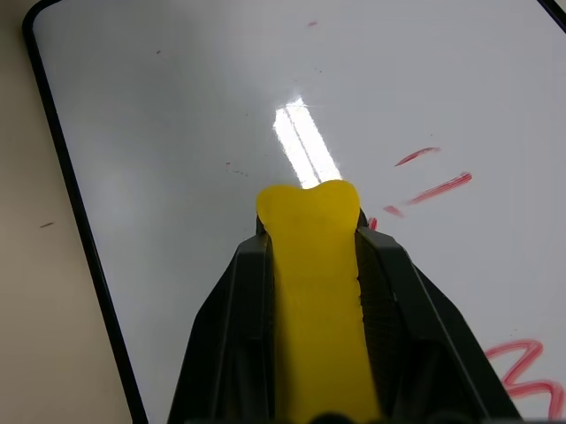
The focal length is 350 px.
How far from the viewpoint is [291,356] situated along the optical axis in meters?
0.080

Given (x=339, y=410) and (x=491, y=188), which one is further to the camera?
(x=491, y=188)

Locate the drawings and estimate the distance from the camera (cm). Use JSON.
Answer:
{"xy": [438, 187], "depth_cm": 12.4}

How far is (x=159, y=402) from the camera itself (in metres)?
0.115

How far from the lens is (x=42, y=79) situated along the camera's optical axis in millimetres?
150

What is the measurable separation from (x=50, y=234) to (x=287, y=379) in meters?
0.107

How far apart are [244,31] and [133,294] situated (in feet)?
0.374

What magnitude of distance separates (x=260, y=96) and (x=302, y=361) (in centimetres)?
10.1

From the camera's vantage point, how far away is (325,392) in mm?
78

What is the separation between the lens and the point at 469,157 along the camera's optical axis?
0.410 feet

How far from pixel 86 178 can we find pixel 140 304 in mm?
55

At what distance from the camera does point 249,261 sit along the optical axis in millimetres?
77

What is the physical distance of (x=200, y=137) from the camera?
137 mm

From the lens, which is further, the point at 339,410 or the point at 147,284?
the point at 147,284

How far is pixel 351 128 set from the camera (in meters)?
0.132

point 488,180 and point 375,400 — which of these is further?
point 488,180

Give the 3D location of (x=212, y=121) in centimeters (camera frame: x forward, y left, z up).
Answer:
(13.8, 2.6, 3.6)

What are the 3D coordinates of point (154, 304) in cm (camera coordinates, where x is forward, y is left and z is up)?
(12.3, 4.4, -3.3)
